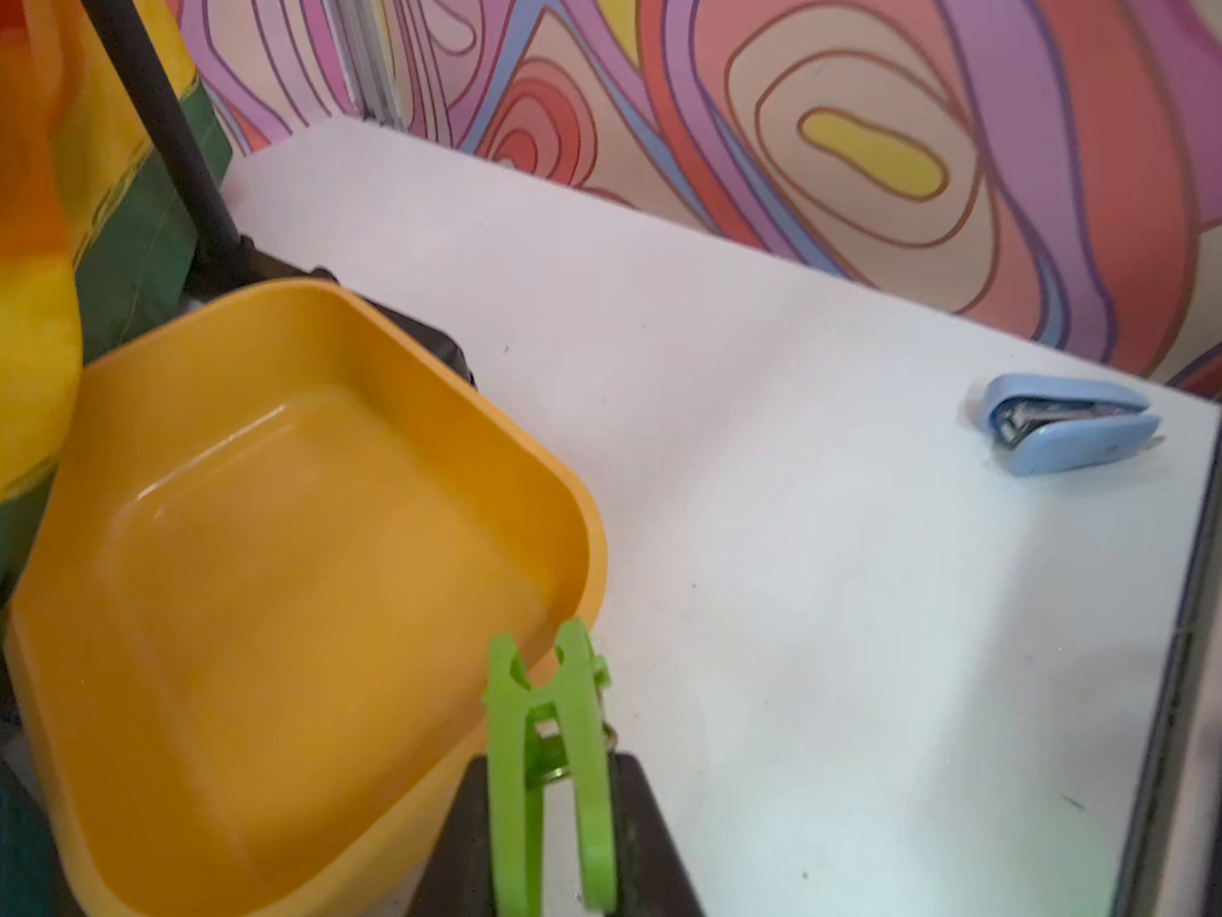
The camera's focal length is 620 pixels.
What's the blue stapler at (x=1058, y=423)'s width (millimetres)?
About 37 millimetres.
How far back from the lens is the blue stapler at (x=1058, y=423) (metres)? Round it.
About 0.26 metres.
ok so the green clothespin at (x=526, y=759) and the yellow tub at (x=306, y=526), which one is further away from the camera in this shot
The yellow tub.
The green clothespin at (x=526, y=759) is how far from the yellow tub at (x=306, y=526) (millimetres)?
About 233 millimetres.
